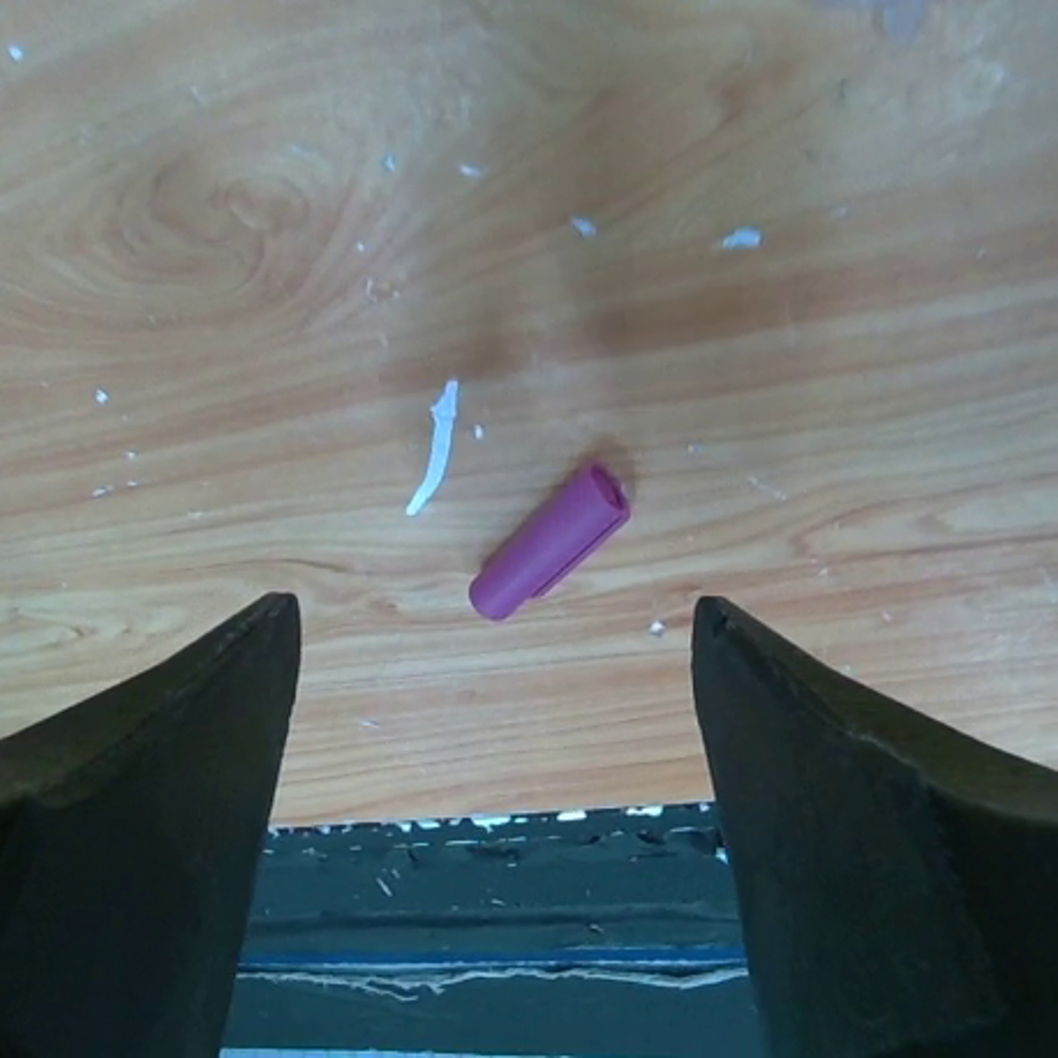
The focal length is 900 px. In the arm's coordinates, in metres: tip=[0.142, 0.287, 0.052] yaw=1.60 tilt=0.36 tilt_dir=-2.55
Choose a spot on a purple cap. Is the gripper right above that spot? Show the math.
Purple cap: at (587, 509)
Spot straight below the gripper: (510, 485)
Offset right in the picture ≈ 0.017 m
Offset up in the picture ≈ 0.002 m
Picture right, in the arm's axes = (cos(yaw), sin(yaw)) = (cos(1.60), sin(1.60)) = (-0.029, 1.000)
Picture up, in the arm's axes = (-sin(yaw), cos(yaw)) = (-1.000, -0.029)
Move = offset right × picture right + offset up × picture up = 0.017 × (-0.029, 1.000) + 0.002 × (-1.000, -0.029) = (-0.002, 0.017) m
New position = tip + move = (0.142, 0.287) + (-0.002, 0.017) = (0.140, 0.304) m
Length of the move = √((-0.002)² + 0.017²) = 0.017 m
Lined up (within 0.02 m)? 0.017 < 0.02, so yes
